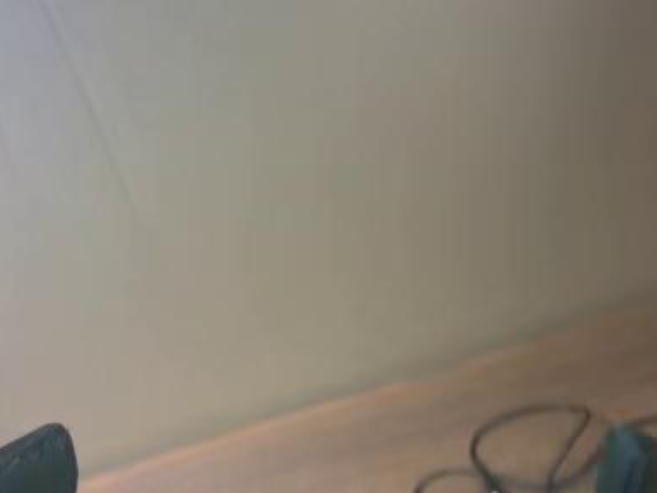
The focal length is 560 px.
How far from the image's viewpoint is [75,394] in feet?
2.191

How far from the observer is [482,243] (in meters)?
0.593

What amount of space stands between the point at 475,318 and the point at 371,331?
0.118 meters

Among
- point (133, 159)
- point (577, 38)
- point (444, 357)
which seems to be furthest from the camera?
point (444, 357)

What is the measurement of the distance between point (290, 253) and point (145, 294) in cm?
17.1

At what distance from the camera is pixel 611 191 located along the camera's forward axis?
56.9 cm

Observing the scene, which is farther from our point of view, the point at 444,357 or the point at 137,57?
the point at 444,357

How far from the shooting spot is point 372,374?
0.642m

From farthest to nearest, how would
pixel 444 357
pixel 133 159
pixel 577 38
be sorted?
pixel 444 357
pixel 133 159
pixel 577 38

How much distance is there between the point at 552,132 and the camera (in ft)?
1.820

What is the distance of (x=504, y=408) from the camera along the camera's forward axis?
1.674 feet

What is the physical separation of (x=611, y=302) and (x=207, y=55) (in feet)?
1.651

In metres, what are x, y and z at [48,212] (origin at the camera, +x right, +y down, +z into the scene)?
(-0.299, -0.036, 0.602)

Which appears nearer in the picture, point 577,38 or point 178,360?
point 577,38

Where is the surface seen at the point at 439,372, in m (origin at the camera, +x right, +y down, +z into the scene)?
(0.124, 0.140, 0.608)

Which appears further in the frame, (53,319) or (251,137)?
(53,319)

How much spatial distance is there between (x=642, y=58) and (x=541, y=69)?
0.322ft

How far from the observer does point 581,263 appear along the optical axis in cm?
59.3

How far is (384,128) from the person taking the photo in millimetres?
562

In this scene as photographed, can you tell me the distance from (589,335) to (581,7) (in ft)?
1.070

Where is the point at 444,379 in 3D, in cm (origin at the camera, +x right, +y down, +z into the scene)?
(12.7, 14.4, 59.5)

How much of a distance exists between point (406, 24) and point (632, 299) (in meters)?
0.382

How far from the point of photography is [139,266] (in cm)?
61.7
